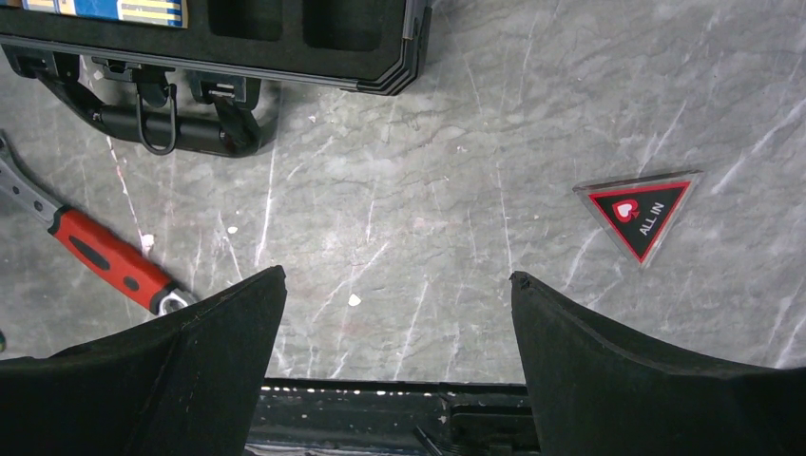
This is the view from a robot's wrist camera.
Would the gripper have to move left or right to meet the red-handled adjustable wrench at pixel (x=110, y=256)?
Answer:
Left.
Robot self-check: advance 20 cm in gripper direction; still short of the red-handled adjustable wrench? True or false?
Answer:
False.
